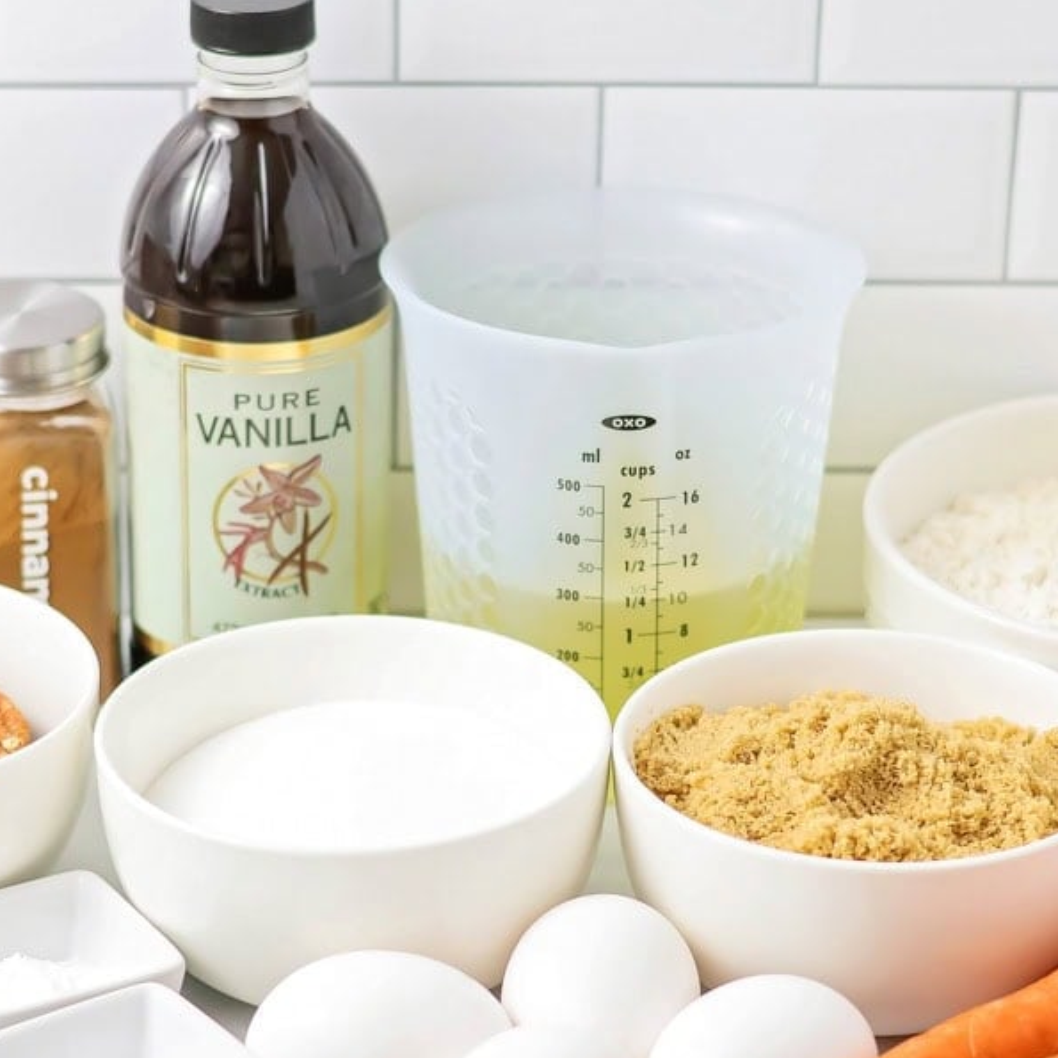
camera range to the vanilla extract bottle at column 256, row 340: 96.8 centimetres
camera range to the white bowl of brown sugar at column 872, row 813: 89.8 centimetres
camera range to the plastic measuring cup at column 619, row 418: 95.1 centimetres
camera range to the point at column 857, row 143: 102.8 centimetres
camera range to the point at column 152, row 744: 94.4 centimetres
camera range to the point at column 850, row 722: 91.7 centimetres
